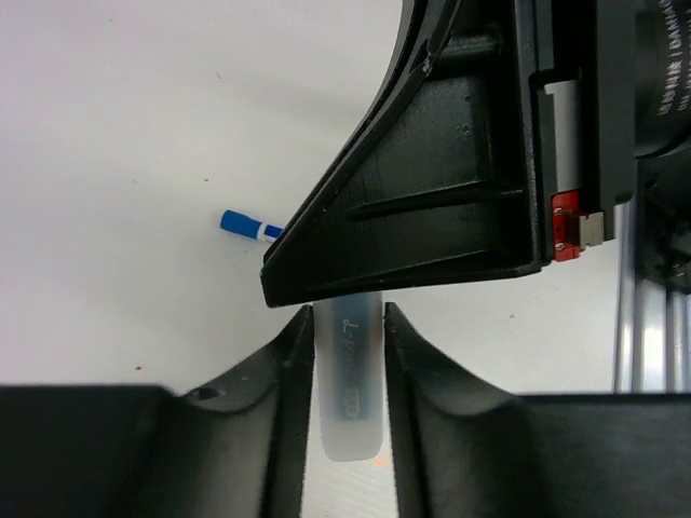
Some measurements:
Give me the depth of the spot at pixel [350, 339]. Use a full sentence.
The distance between the lens and the spot at pixel [350, 339] is 13.7 centimeters.
Find the depth of the spot at pixel [448, 104]. Use a full sentence.
The photo places the spot at pixel [448, 104] at a depth of 11.5 centimeters.
Give the depth of the spot at pixel [279, 484] relative to the camera. Use a full sentence.
The spot at pixel [279, 484] lies at roughly 7.9 centimeters from the camera.
Tell me the distance from the camera to the spot at pixel [458, 144]. Use a full sentence.
Along the camera's viewing axis, the spot at pixel [458, 144] is 11.9 centimeters out.
ok so the spot at pixel [313, 159] and the spot at pixel [287, 329], which one is further away from the camera in this shot
Use a full sentence.
Depth comparison of the spot at pixel [313, 159] and the spot at pixel [287, 329]: the farther is the spot at pixel [313, 159].
